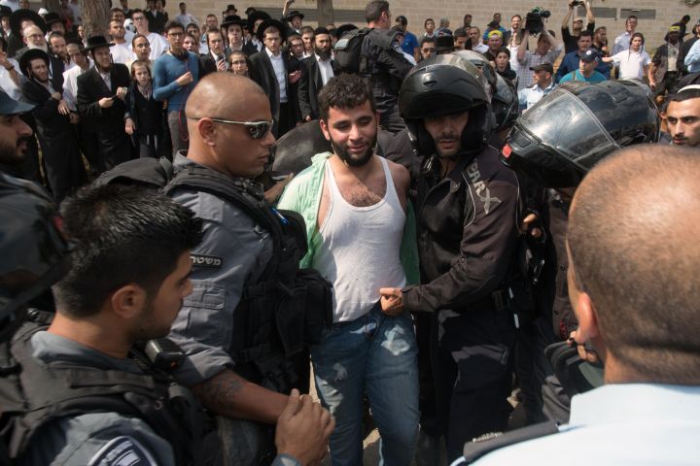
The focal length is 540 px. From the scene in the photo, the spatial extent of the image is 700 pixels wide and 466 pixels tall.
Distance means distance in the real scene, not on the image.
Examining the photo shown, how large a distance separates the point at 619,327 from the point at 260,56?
25.2 feet

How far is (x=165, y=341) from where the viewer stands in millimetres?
1644

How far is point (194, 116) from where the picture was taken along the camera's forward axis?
1.97 meters

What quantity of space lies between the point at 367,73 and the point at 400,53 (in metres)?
0.42

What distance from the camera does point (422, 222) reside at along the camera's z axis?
2.45 meters

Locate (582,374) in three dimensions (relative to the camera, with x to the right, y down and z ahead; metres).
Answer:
(0.75, 0.45, 1.74)

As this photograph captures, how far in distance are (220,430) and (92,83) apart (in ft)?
21.4

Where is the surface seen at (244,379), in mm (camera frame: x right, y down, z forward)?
(-345, 479, 1772)

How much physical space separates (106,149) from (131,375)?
21.6 feet

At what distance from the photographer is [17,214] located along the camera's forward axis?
3.32 ft

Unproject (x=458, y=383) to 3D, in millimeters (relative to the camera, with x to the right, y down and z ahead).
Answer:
(487, 679, 2434)

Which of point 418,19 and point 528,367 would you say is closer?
point 528,367

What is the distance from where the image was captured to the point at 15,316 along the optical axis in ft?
3.36

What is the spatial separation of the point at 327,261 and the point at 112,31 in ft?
26.3

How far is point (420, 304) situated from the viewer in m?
2.34

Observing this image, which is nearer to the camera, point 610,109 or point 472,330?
point 610,109

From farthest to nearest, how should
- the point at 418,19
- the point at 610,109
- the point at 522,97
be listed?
1. the point at 418,19
2. the point at 522,97
3. the point at 610,109

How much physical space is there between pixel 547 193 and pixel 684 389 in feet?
5.37

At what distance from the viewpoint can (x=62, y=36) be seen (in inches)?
322

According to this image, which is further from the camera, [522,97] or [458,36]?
[458,36]

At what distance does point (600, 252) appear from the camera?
954 mm

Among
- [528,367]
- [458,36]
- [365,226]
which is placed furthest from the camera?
[458,36]

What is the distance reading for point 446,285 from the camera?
7.57ft
